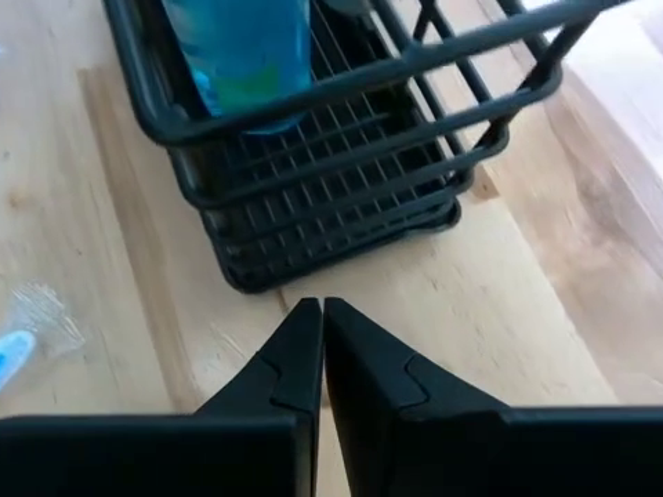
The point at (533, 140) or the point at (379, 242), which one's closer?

the point at (379, 242)

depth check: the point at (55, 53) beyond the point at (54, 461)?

yes

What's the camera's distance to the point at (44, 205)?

15.4 centimetres

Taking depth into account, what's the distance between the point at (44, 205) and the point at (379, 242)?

12.2 centimetres

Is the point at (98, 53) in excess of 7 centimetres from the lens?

yes

